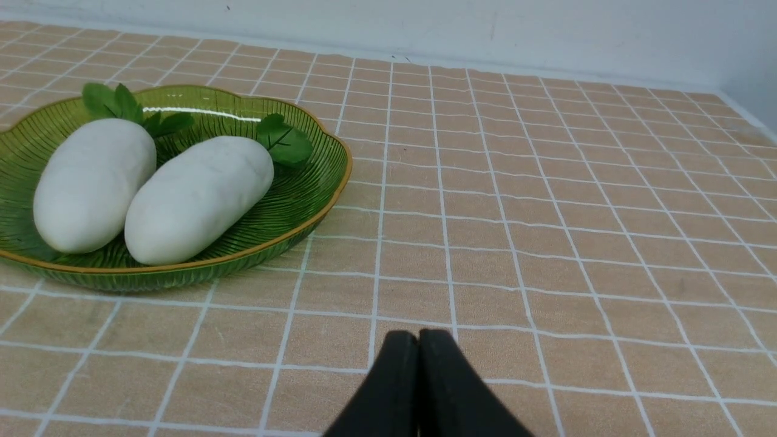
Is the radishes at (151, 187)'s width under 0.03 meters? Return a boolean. false
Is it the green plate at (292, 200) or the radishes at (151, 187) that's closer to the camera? radishes
